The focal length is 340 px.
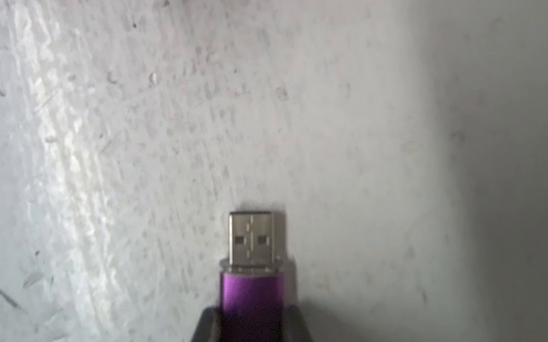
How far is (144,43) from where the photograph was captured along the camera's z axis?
92mm

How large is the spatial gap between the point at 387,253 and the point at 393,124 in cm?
3.4

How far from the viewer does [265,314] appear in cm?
9.5

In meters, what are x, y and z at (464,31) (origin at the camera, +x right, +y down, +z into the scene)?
(0.053, -0.037, 0.097)

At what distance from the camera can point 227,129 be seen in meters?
0.10

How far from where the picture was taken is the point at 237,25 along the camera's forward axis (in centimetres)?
9.3

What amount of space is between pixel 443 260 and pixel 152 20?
0.339 ft

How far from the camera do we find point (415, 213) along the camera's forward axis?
102mm

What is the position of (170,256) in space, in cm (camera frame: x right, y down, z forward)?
(-3.0, 2.2, 10.0)

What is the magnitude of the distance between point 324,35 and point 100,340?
4.06 inches

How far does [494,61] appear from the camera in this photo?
3.86 inches

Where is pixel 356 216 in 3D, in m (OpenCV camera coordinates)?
(0.023, 0.011, 0.101)

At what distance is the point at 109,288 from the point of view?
0.327ft

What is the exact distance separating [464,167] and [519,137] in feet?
0.06

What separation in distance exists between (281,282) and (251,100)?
4.7cm

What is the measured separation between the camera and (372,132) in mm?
98

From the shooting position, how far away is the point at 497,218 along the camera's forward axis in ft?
0.34

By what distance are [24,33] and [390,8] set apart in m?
0.10
